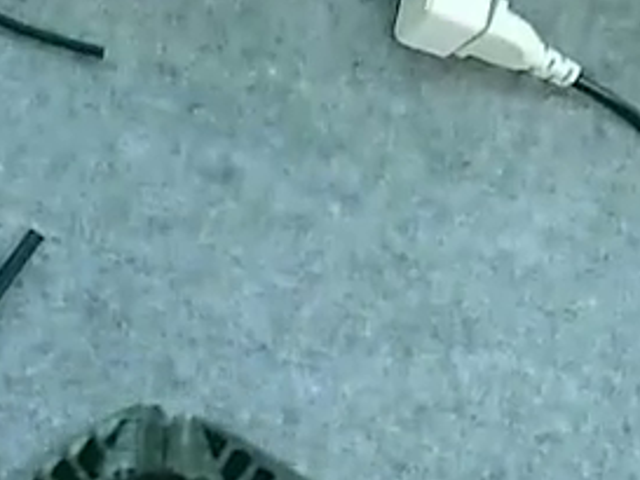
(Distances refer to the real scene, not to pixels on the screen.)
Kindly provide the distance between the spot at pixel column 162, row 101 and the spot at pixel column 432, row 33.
Roughly 88 mm in a straight line.
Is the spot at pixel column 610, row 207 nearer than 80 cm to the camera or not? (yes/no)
yes
